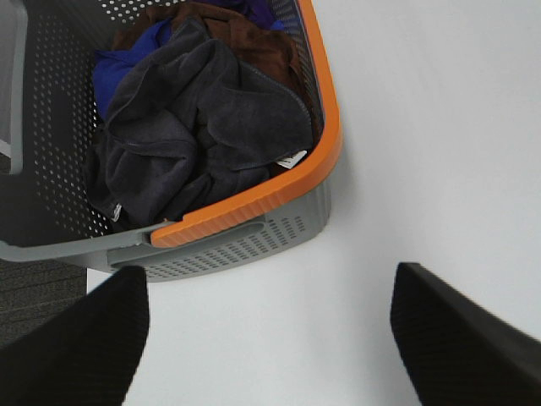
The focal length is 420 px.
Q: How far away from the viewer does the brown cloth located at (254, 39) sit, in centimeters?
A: 44.7cm
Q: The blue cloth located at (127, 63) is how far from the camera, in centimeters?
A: 48.4cm
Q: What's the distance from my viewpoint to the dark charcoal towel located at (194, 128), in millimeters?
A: 440mm
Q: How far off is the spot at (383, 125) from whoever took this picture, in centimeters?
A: 47.5cm
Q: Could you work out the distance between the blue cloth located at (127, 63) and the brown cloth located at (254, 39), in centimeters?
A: 15.2cm
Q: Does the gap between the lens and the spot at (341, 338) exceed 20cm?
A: yes
